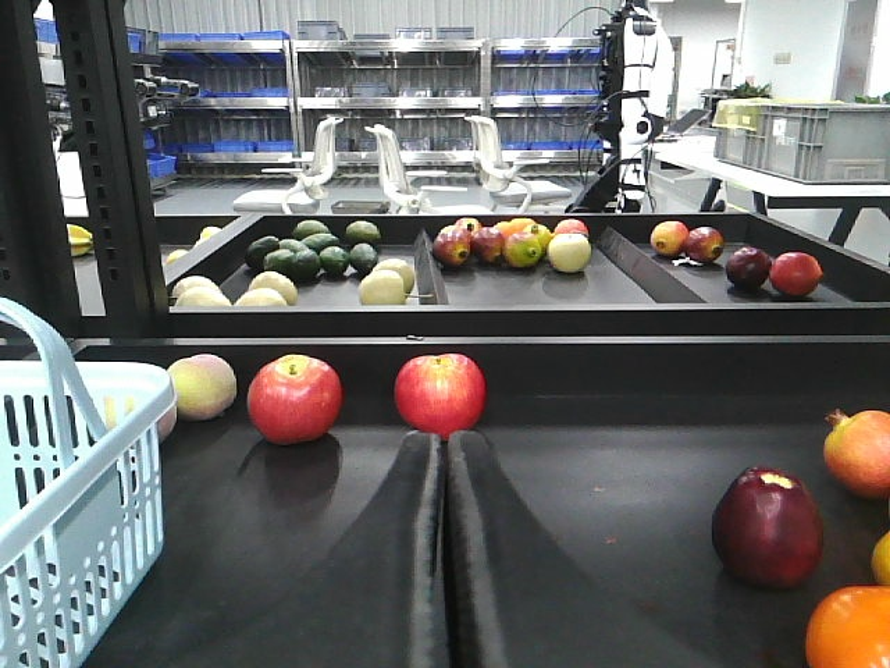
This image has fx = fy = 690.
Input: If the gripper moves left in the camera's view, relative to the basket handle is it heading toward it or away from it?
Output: toward it
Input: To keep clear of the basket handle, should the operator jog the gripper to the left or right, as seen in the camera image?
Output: right
